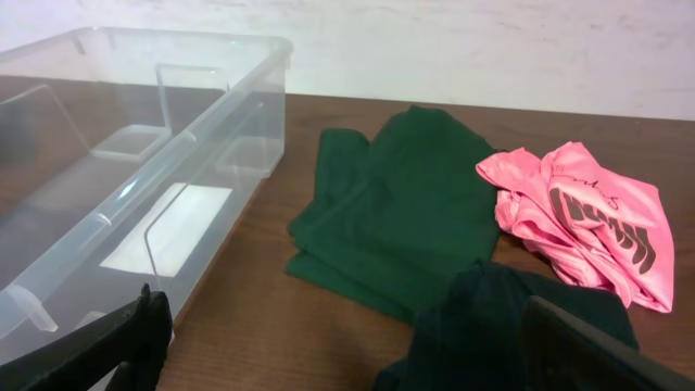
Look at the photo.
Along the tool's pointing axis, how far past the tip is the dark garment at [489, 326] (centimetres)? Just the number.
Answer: 9.4
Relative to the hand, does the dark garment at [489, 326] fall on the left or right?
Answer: right
